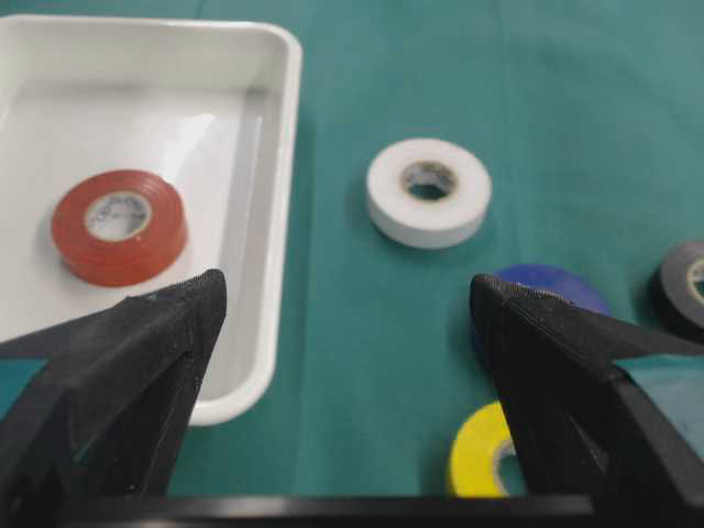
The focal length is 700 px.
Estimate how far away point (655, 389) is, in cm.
9.2
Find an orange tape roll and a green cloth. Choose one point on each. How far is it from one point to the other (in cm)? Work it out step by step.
Orange tape roll: at (118, 224), depth ≈ 42.0 cm
Green cloth: at (573, 98), depth ≈ 51.0 cm
Offset across the image ≈ 31.9 cm
Depth offset = 51.0 − 42.0 = 9.0 cm
Total distance = √(offset across the image² + depth offset²) = √(31.9² + 9.0²) = 33.1 cm
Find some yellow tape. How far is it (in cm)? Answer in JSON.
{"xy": [482, 440], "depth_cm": 33.2}
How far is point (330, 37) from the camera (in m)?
0.540
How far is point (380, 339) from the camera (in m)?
0.383
